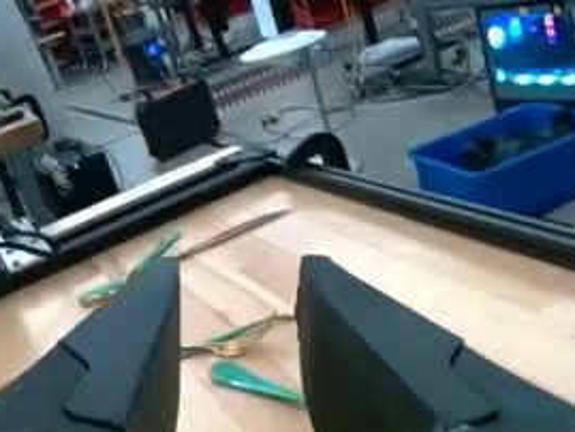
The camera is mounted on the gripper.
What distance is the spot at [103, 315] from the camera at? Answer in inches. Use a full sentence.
The camera sees the spot at [103, 315] at a depth of 3.2 in.
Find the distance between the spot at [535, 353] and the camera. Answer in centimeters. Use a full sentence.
The spot at [535, 353] sits 42.6 cm from the camera.
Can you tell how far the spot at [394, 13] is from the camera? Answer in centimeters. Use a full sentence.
Looking through the camera, the spot at [394, 13] is about 510.0 cm away.
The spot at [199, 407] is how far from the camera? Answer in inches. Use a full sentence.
The range from the camera to the spot at [199, 407] is 17.9 in.
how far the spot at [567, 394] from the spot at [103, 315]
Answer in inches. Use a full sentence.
The spot at [567, 394] and the spot at [103, 315] are 14.2 in apart.
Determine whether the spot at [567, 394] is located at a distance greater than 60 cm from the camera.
No
